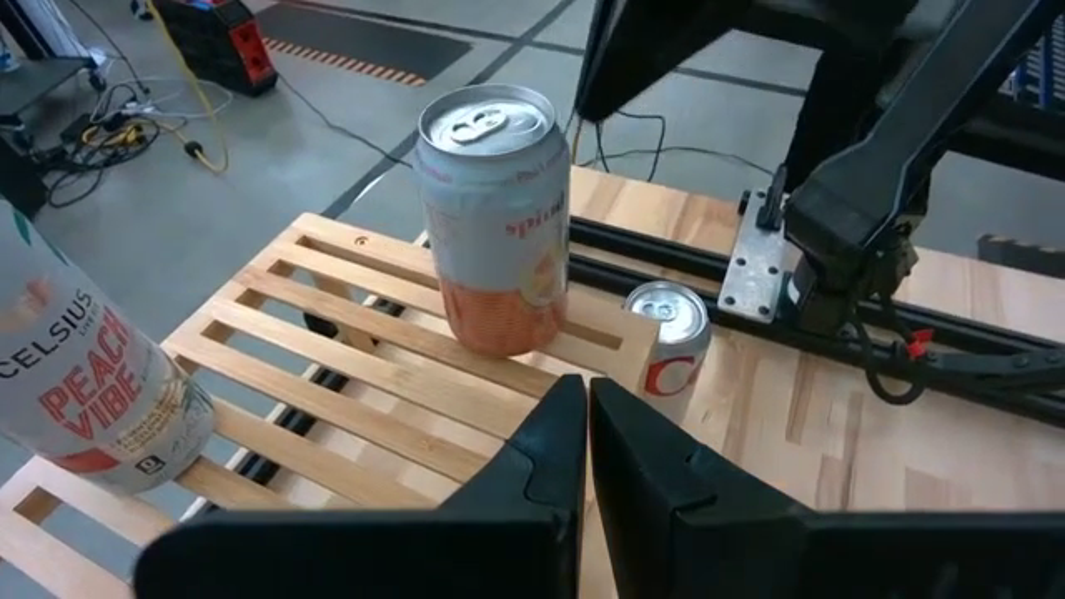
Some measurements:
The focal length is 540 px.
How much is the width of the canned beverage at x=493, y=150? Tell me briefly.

The canned beverage at x=493, y=150 is approximately 6.0 centimeters in width.

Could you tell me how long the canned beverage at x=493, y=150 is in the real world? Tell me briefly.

Along its longest axis, the canned beverage at x=493, y=150 measures 12.6 centimeters.

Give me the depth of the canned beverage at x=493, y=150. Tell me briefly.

From where the picture was taken, the canned beverage at x=493, y=150 is about 20.0 centimeters away.

